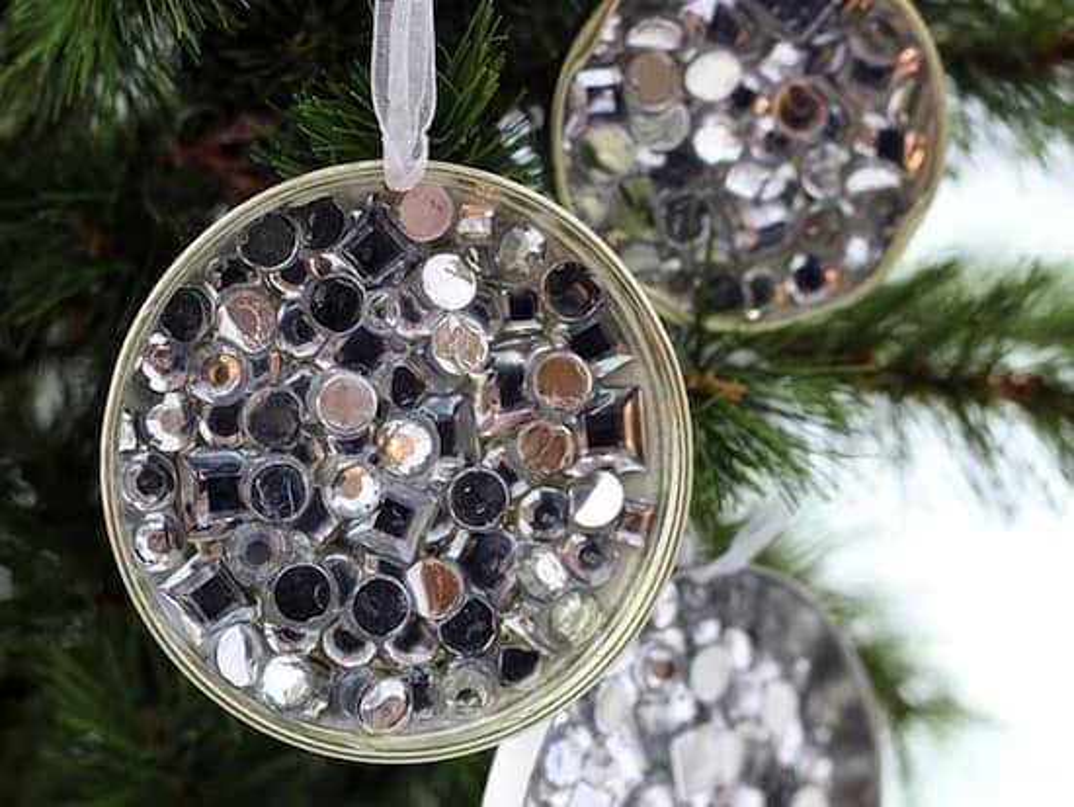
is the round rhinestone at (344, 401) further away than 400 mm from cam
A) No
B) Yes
A) No
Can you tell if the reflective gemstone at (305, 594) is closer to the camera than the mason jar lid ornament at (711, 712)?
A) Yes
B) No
A) Yes
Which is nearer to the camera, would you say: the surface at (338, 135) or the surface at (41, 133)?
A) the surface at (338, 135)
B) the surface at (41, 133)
A) the surface at (338, 135)
